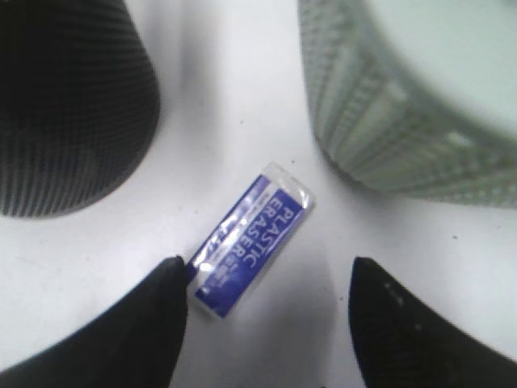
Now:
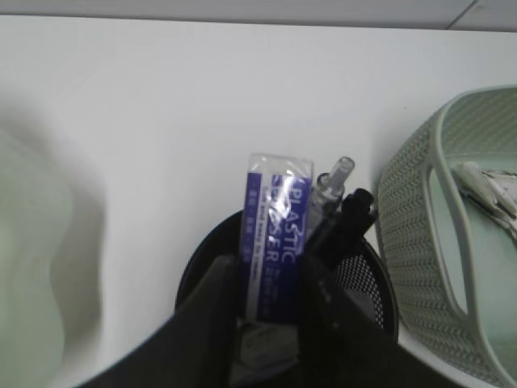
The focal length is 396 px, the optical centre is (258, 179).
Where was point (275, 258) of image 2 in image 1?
moved
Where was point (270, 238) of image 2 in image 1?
moved
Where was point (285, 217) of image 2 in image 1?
moved
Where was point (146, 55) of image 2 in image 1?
out of view
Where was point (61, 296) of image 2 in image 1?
out of view
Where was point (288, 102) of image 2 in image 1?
out of view
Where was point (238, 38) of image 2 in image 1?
out of view
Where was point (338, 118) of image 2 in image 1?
out of view
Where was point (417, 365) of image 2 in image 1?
on the gripper
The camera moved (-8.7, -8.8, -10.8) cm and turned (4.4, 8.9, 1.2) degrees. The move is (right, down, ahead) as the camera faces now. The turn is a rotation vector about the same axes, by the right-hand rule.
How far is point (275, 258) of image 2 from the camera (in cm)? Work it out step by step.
Same point in image 1: it moved, so can't triangulate
Depth ~ 11.2 cm
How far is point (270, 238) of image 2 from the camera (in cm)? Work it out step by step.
Same point in image 1: it moved, so can't triangulate
Depth ~ 11.3 cm
